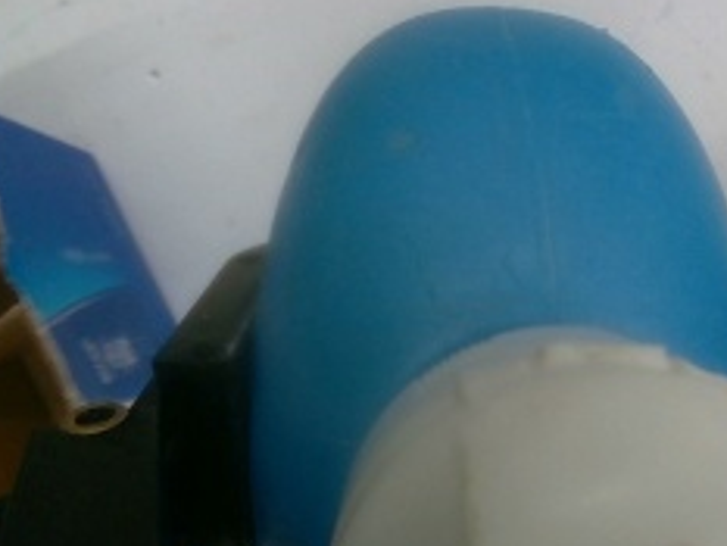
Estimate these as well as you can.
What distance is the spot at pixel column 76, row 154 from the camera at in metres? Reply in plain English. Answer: It's about 0.402 m away.
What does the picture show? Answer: A close view of a rounded blue plastic object with a white part in front, beside a black object and a blue printed item on a pale surface.
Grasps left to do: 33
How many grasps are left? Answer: 33 grasps
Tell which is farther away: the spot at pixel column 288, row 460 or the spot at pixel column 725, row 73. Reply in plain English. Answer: The more distant is the spot at pixel column 725, row 73.
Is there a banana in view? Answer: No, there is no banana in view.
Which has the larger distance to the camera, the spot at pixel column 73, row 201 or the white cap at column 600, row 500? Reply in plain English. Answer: The spot at pixel column 73, row 201 sits farther back.
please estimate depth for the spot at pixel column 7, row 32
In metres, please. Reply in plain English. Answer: Roughly 0.427 m from the viewpoint.
